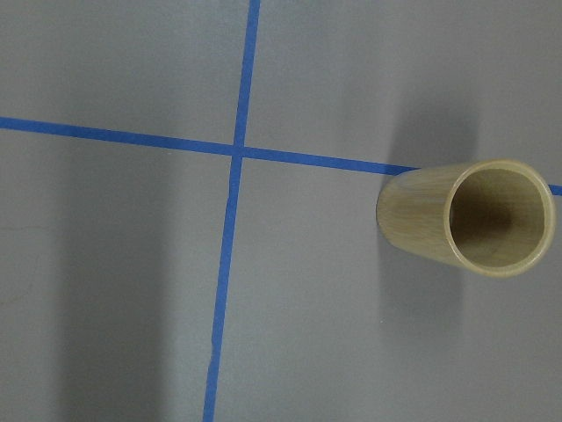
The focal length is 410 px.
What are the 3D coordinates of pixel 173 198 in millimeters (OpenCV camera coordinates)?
(-101, -11, 377)

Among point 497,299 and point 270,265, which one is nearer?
point 270,265

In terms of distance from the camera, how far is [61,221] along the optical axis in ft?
1.202

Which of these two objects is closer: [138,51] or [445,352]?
[138,51]

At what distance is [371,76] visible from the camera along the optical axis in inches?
15.53

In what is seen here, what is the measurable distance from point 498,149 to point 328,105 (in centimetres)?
18.0

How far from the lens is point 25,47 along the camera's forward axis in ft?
1.174

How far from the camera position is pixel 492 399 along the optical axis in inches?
16.48

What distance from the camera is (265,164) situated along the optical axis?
0.385 meters

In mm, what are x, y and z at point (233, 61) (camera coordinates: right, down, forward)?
(-46, -139, 379)

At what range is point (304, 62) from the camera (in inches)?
15.22

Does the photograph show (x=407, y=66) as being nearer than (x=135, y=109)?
No

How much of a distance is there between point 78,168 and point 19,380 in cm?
19.9

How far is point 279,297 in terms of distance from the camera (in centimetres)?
39.1

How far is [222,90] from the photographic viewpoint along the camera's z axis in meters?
0.379

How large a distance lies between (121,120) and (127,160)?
0.037m

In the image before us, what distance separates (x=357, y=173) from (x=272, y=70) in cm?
12.7

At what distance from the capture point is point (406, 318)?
40.6 cm

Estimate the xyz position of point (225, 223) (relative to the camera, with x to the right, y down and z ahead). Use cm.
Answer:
(-5.4, 1.3, 38.3)

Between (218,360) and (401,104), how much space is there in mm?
304

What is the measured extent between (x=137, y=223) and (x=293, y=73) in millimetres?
203
